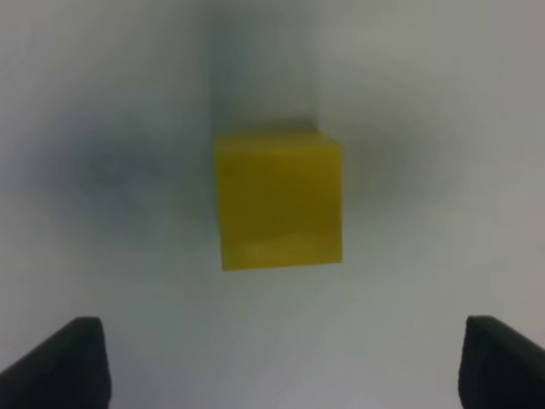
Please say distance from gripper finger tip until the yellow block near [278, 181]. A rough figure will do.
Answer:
Around 2in
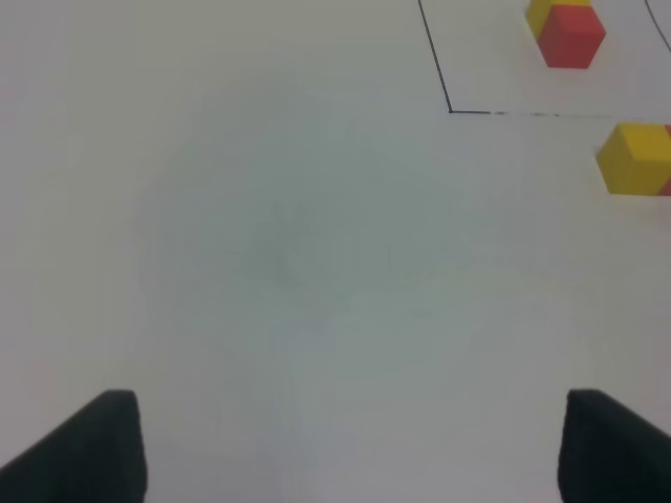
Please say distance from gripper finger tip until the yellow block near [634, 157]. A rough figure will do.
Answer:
Around 17in
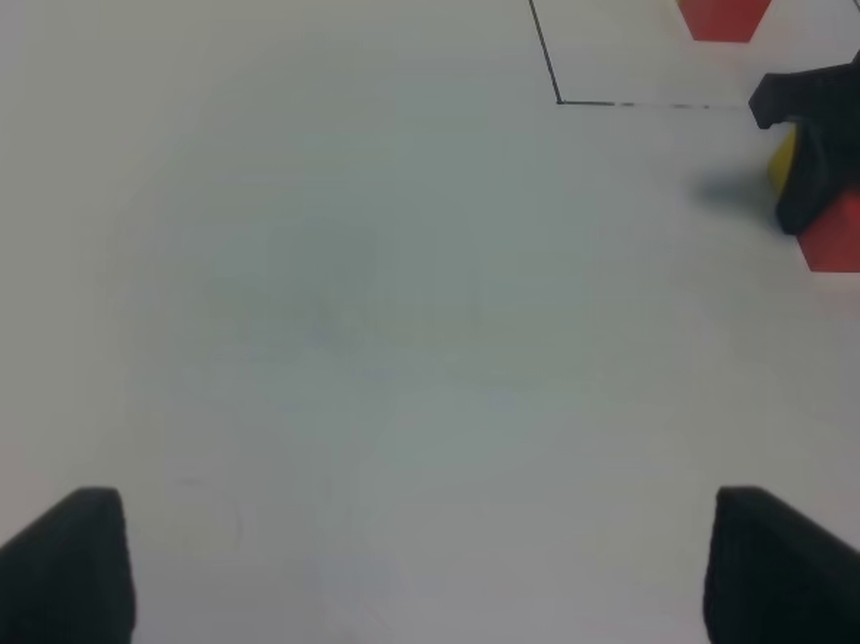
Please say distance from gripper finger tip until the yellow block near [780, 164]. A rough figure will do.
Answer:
Around 18in
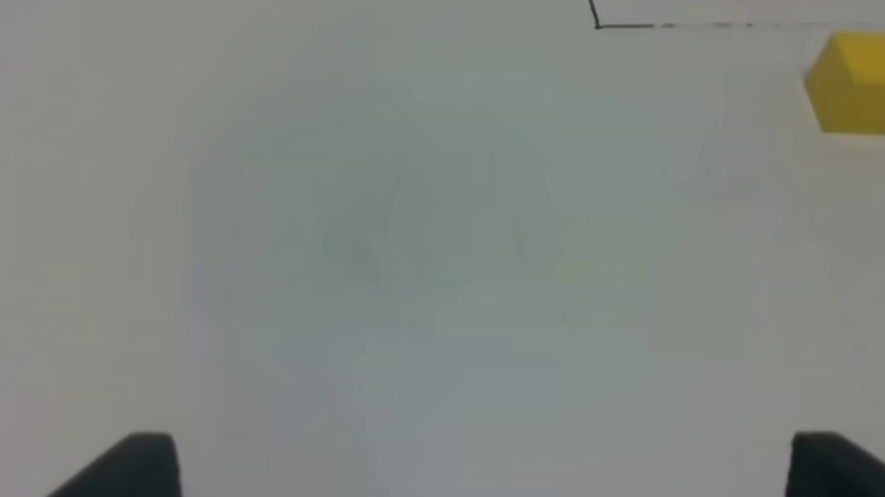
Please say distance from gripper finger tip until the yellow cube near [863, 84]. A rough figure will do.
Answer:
Around 17in
